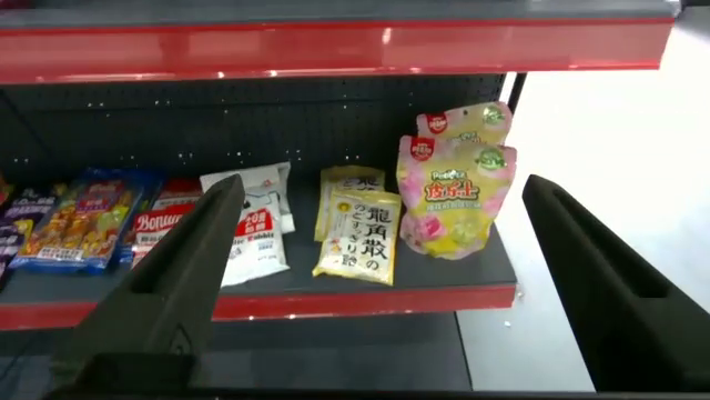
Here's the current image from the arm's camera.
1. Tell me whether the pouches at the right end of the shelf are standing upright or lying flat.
They are standing upright.
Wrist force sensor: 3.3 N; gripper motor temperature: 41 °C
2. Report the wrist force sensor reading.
3.3 N
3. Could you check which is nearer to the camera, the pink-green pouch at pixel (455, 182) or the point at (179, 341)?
The point at (179, 341).
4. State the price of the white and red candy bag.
Can't tell from the photo.
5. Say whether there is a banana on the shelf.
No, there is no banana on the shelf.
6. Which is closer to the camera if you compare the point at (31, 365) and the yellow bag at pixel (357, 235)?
The yellow bag at pixel (357, 235).
